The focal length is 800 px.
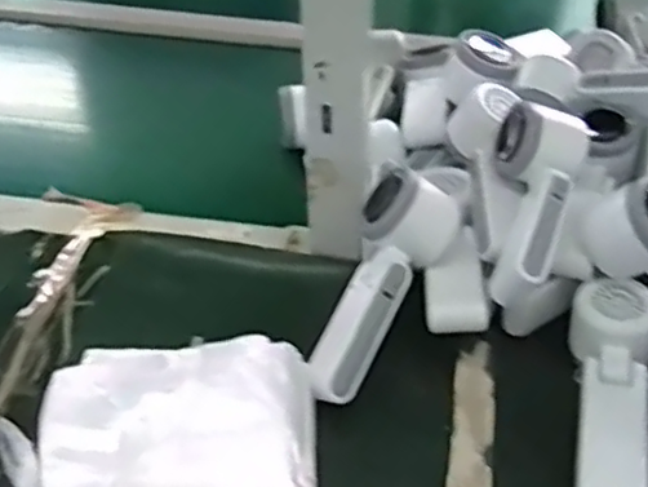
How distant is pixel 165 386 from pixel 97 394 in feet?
0.129

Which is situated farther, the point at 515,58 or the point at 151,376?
the point at 515,58

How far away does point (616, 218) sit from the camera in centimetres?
53.2

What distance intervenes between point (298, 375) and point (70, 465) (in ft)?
0.462

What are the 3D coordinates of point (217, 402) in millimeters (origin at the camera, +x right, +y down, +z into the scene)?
(-63, 94, 494)

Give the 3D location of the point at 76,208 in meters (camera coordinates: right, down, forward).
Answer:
(-0.206, -0.030, 0.692)

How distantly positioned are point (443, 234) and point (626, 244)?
0.127 m

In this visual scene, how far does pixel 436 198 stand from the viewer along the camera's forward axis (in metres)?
0.552

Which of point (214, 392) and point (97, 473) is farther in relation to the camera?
point (214, 392)

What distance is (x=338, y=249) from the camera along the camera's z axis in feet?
2.085

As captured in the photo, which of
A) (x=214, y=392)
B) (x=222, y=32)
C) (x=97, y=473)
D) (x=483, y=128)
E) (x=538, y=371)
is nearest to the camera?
(x=97, y=473)

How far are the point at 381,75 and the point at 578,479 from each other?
44.2 centimetres

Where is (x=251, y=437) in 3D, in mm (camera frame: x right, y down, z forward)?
(-42, 113, 482)

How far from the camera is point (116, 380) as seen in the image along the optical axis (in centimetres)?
50.8

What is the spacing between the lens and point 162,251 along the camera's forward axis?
24.20 inches

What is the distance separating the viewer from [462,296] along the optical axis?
1.784 feet

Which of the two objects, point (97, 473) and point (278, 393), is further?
point (278, 393)

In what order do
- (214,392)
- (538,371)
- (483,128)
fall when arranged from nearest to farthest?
(214,392) < (538,371) < (483,128)

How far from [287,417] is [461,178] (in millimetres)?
246

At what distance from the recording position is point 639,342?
520mm

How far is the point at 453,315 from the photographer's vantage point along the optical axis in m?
0.536

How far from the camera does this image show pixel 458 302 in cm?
54.1

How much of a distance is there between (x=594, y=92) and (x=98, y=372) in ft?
1.401
